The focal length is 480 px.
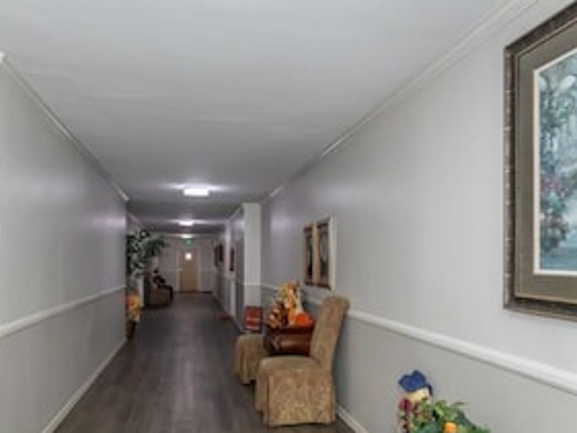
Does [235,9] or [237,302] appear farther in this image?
[237,302]

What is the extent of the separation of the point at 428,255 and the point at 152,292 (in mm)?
11491

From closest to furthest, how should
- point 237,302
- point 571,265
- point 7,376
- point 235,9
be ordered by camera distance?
point 571,265 → point 235,9 → point 7,376 → point 237,302

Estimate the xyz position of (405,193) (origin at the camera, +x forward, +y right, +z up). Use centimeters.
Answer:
(320, 73, 12)

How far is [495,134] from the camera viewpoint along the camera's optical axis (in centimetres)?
231

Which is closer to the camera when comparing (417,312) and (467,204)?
(467,204)

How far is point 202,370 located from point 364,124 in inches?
145

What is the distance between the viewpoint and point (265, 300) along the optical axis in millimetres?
7856

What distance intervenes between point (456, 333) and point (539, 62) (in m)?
1.30

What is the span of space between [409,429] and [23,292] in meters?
2.51

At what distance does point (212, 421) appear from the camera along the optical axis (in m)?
3.92

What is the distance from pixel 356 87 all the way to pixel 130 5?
5.15ft

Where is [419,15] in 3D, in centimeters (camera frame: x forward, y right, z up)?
(236, 57, 89)

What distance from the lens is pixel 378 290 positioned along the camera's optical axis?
354 cm

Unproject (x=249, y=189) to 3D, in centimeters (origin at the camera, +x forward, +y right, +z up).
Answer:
(715, -63, 35)

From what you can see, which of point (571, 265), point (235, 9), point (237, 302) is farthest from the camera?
point (237, 302)

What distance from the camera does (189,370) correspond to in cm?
578

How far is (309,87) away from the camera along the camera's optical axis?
10.5ft

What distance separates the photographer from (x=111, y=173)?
5790 millimetres

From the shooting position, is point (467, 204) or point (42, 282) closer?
point (467, 204)

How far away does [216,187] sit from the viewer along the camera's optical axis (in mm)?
6911

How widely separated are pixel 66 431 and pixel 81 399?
856 millimetres

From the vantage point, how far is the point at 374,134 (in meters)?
3.73
